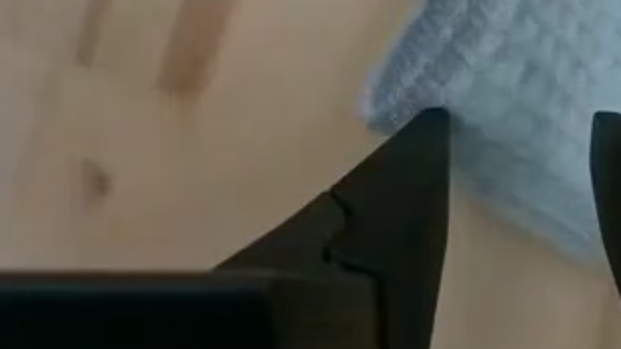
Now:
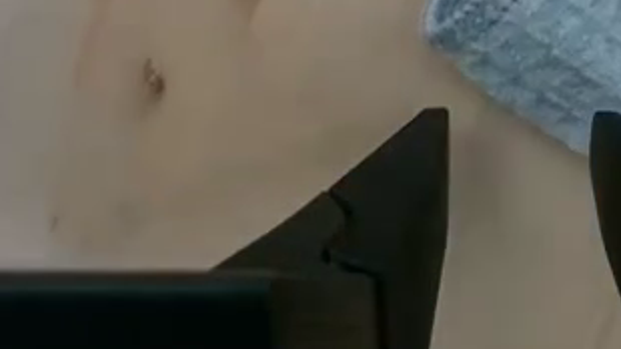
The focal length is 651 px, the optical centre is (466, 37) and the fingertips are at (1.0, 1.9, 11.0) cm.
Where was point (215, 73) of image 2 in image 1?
[158, 169]
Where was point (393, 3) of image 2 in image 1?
[330, 93]
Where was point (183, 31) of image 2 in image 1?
[126, 131]
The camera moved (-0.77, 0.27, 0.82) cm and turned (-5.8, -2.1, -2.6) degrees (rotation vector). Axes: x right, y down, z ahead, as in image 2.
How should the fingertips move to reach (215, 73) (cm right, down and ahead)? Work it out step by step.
Same point in image 1: (158, 169)
Lens distortion: small
With the camera's turn undone = (158, 169) rotated by (5.8, 2.1, 2.6) degrees = (187, 87)
Shift in x = 187 - 215 = -28 px
Pixels from centre = 187 - 466 = -279 px
Depth = (focal length * move right - pixels from centre * move ahead) / shift = (651 * (-0.77) - (-279) * 0.82) / (-28) = (-501.27 - (-228.78)) / (-28) = -272.49 / (-28) = 9.7 cm
Right of the camera = (x - centre x) * depth / focal length = (215 - 466) * 9.7 / 651 = -3.7 cm
Down from the camera = (y - centre y) * depth / focal length = (73 - 37) * 9.7 / 651 = 0.5 cm
From the fingertips = (right, down, depth) - fingertips = (-3.7, 0.5, 9.7) - (1.0, 1.9, 11.0) = (-4.7, -1.4, -1.3) cm
Between the fingers? maybe
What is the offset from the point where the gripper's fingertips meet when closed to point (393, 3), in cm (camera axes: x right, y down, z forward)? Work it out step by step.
Same point in image 1: (330, 93)
Lens distortion: small
With the camera's turn undone = (330, 93) rotated by (5.8, 2.1, 2.6) degrees = (354, 21)
Shift in x = 354 - 393 = -39 px
Pixels from centre = 354 - 466 = -112 px
Depth = (focal length * move right - pixels from centre * move ahead) / shift = (651 * (-0.77) - (-112) * 0.82) / (-39) = (-501.27 - (-91.84)) / (-39) = -409.43 / (-39) = 10.5 cm
Right of the camera = (x - centre x) * depth / focal length = (393 - 466) * 10.5 / 651 = -1.2 cm
Down from the camera = (y - centre y) * depth / focal length = (3 - 37) * 10.5 / 651 = -0.5 cm
From the fingertips = (right, down, depth) - fingertips = (-1.2, -0.5, 10.5) - (1.0, 1.9, 11.0) = (-2.2, -2.4, -0.5) cm
Between the fingers? no
